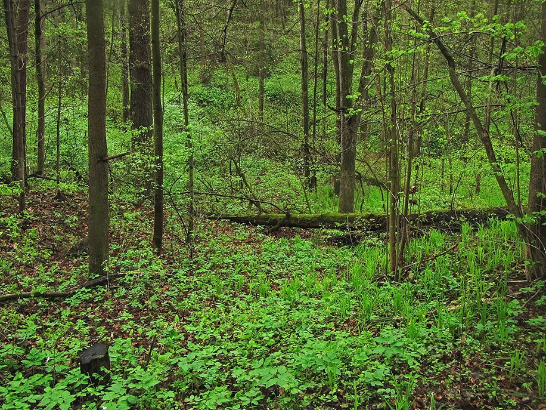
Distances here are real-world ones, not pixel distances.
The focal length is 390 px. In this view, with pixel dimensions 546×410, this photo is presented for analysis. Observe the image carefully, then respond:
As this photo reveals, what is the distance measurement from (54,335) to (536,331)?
5342 millimetres

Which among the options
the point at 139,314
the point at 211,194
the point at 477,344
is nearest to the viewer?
the point at 477,344

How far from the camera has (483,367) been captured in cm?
382

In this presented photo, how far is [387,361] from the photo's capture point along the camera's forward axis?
3.85 m

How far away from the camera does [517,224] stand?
5.07 meters

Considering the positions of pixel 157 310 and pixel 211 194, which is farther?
pixel 211 194

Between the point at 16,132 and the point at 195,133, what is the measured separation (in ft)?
13.5

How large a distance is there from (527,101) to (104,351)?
212 inches

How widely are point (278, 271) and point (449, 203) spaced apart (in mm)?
4548

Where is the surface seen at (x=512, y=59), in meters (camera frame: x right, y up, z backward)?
(3.20, 1.94, -5.35)

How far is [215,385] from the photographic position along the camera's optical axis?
3626 mm

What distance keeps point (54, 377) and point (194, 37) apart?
36.8ft

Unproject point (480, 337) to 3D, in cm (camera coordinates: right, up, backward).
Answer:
(225, -144, -428)

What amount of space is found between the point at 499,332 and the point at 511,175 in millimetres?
2319

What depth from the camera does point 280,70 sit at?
24.9 m

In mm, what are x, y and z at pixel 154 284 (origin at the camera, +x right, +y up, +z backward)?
(-1815, -1217, -5857)

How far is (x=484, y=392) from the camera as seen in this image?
11.5 feet

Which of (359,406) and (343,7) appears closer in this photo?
(359,406)

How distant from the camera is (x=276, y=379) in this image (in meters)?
3.31

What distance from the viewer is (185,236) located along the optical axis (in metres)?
7.97

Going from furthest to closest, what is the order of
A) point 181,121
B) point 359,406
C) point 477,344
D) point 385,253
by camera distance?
point 181,121
point 385,253
point 477,344
point 359,406

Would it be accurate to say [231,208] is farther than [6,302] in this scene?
Yes

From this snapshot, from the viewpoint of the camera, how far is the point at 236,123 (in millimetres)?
11242
